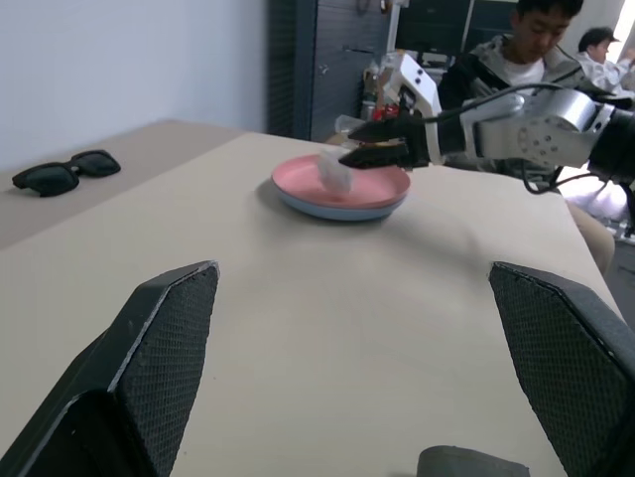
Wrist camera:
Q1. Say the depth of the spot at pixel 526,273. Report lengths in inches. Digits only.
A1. 3.4

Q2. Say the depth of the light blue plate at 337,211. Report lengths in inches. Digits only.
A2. 18.2

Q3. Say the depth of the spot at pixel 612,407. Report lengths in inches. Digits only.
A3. 2.4

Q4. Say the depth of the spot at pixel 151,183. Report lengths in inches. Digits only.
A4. 22.0

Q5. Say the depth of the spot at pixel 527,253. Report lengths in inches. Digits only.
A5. 18.0

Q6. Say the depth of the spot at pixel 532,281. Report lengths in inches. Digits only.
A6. 3.2

